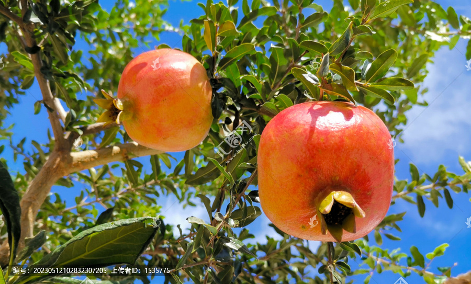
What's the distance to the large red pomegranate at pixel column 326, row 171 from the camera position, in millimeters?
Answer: 331
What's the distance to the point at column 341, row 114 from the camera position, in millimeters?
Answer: 349
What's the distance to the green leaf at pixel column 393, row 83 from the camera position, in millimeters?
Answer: 376
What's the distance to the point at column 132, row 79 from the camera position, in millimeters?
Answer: 442
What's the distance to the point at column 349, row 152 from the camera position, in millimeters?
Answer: 332
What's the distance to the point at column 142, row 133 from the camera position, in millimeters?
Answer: 445
